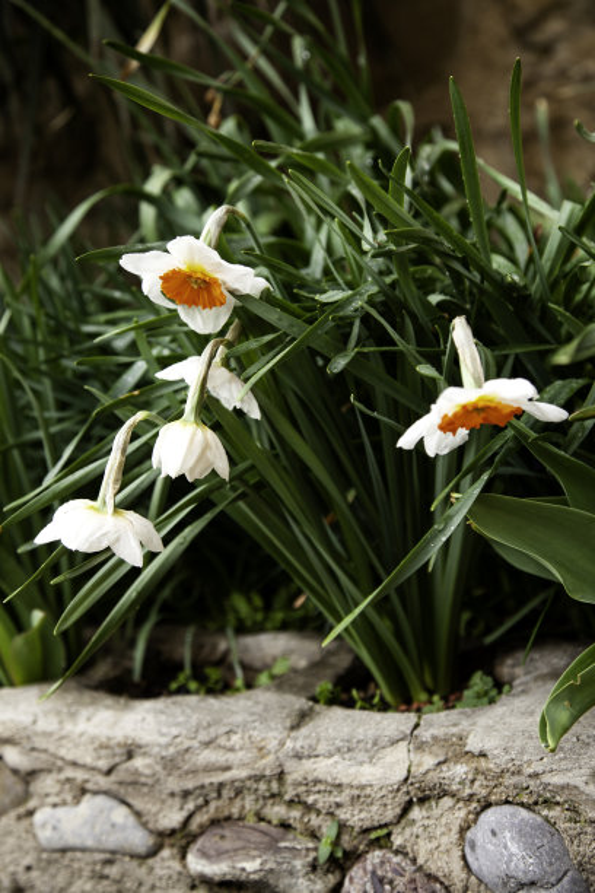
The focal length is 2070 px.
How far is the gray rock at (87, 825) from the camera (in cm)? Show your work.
Opposite edges: (33, 829), (157, 837)
True size ≈ 5.9 cm
Apparent size = √((157 − 33)² + (837 − 829)²) = 124 px
Depth = focal length × true size / apparent size = 2070 × 5.9 / 124 = 98.5 cm
